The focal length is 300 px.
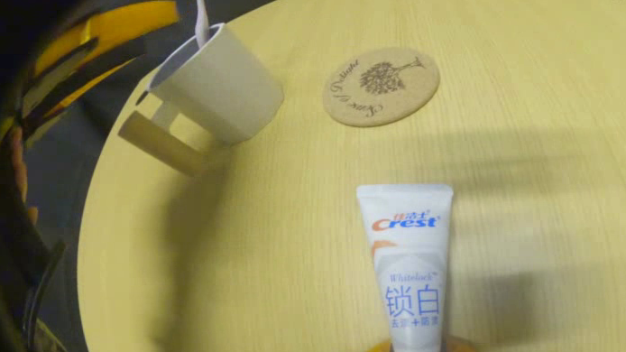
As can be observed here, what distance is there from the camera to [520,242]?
5.09 inches

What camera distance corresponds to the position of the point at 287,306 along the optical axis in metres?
0.18

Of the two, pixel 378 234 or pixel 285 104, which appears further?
pixel 285 104

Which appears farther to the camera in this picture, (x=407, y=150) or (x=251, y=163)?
(x=251, y=163)

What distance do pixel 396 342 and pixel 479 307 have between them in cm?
5.4

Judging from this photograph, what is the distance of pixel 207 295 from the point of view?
221mm

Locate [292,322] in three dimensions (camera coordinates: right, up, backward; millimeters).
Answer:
(-19, -105, -174)

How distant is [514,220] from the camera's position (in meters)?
0.14

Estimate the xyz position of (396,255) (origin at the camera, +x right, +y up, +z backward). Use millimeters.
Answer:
(40, -43, -133)

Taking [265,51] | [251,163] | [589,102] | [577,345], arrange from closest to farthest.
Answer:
1. [577,345]
2. [589,102]
3. [251,163]
4. [265,51]

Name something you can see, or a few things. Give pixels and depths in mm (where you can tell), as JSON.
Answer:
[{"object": "toothbrush", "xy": [201, 20]}, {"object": "wooden desktop", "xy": [606, 193], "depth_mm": 114}, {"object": "cup", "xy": [216, 85], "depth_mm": 214}, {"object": "white toothpaste tube", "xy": [408, 264], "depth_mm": 129}, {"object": "round cork coaster", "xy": [381, 87], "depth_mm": 227}]

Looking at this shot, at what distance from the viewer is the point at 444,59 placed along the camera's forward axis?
216mm

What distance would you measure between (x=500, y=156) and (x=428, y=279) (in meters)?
0.10

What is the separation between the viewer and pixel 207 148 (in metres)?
0.30

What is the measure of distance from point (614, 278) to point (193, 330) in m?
0.32

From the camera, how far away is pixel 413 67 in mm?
223

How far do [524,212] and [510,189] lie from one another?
18 mm

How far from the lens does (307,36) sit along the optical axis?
0.33m
